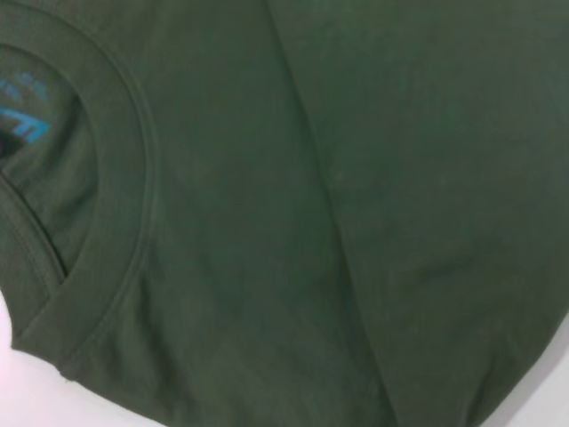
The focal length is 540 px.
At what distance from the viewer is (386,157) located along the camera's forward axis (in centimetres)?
22.6

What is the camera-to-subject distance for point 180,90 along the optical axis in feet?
0.786

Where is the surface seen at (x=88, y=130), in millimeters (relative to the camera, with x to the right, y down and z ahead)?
(-89, -38, 241)

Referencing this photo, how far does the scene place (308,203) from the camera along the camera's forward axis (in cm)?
22.7

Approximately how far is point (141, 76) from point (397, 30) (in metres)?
0.114

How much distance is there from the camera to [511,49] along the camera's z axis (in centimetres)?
22.8

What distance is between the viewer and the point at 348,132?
0.753 ft

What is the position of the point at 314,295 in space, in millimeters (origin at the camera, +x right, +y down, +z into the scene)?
(10, 33, 220)

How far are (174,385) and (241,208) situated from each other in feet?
0.253

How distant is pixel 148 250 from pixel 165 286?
0.017 metres

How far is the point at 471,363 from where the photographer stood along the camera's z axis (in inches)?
8.19

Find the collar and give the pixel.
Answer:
(116,222)

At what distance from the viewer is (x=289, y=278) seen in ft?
0.729

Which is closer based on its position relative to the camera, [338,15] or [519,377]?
[519,377]

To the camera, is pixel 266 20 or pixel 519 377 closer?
pixel 519 377

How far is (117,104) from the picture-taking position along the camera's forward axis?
0.241 metres

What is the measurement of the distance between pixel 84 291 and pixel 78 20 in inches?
4.87

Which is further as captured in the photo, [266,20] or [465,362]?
[266,20]
